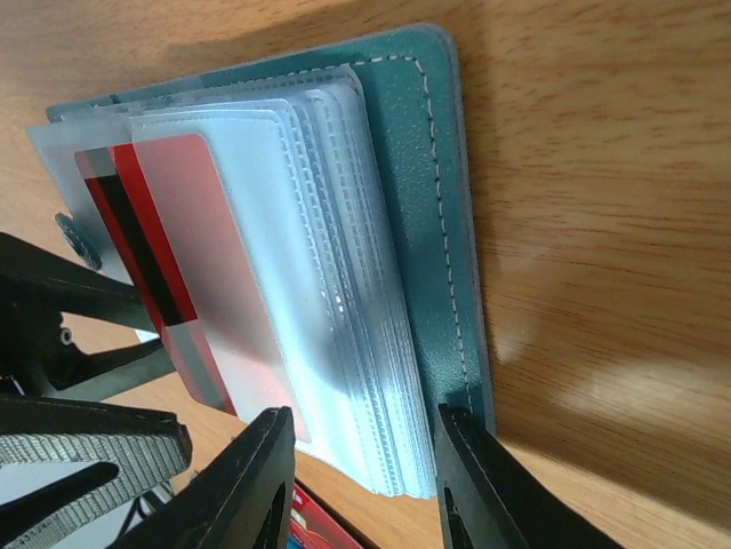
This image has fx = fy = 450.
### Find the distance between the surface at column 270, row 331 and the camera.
approximately 10.4cm

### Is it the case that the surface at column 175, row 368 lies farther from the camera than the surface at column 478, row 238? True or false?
true

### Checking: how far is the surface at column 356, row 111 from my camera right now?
approximately 6.9cm

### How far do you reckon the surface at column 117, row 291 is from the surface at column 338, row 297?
approximately 9.2cm

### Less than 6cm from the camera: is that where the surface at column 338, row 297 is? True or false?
false

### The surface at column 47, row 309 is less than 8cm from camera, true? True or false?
false

